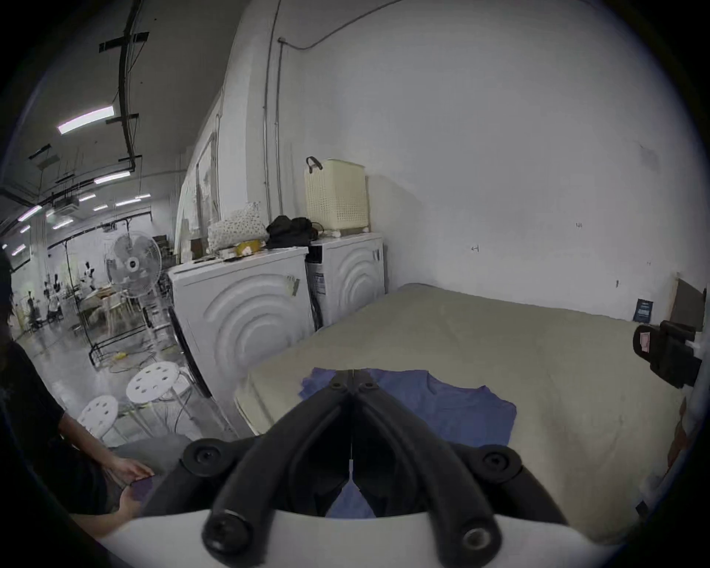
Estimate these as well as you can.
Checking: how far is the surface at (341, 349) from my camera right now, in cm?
Roughly 71.0 cm from the viewpoint.
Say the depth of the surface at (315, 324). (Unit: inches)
Estimated at 41.4 in.
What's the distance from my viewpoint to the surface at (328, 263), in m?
I'd say 0.992 m.
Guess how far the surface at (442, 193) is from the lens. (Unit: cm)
It's roughly 114.1 cm from the lens.
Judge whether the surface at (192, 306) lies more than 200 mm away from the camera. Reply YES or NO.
YES
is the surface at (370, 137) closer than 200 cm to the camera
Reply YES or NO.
YES
